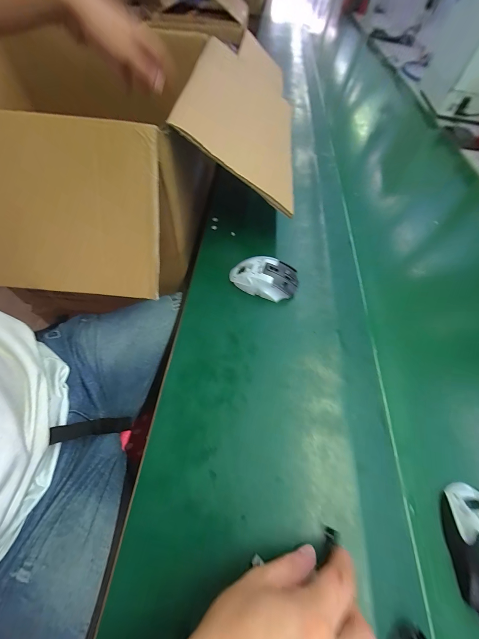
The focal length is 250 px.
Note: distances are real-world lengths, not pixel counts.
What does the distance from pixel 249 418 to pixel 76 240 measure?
551mm

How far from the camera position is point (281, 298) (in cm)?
41.4

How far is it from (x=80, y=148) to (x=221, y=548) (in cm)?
59.3

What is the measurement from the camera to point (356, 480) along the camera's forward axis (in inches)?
11.06

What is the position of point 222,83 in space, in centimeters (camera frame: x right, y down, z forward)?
(-4.5, -61.3, 64.2)

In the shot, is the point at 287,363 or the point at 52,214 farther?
the point at 52,214

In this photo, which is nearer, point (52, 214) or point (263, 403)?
point (263, 403)

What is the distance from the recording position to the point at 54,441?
31.5cm

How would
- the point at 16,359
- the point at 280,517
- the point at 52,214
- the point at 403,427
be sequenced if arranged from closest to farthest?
the point at 280,517 → the point at 16,359 → the point at 52,214 → the point at 403,427

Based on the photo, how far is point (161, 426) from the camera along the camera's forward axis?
309 mm

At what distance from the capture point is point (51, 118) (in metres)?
0.382

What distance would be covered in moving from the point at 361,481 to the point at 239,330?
24.4 centimetres

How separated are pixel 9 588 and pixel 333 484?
383 mm

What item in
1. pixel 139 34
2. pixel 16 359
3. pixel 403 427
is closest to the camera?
pixel 16 359

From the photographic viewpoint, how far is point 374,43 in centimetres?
118.5

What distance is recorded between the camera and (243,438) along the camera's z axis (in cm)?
31.0

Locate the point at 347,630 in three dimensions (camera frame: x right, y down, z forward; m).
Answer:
(0.081, 0.232, 0.184)

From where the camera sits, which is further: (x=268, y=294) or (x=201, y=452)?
(x=268, y=294)

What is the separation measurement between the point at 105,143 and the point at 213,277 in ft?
0.866

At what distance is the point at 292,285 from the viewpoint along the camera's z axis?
0.414 m

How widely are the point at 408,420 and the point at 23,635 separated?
4.192 feet

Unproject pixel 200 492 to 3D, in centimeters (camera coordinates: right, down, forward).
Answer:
(-4.4, 19.4, 27.9)

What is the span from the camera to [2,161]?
1.493ft
